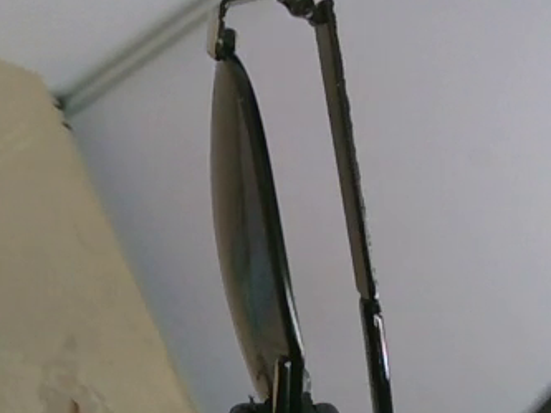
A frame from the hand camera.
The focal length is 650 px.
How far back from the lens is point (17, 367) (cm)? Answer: Approximately 52.7 centimeters.
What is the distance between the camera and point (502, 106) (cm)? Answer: About 73.1 centimeters.
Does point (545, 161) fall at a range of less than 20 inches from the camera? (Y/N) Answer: N
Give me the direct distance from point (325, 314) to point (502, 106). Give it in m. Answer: Roughly 0.317 meters.
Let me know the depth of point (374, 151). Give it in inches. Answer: Roughly 30.4 inches from the viewpoint.
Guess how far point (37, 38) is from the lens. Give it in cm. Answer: Approximately 76.2 centimeters.
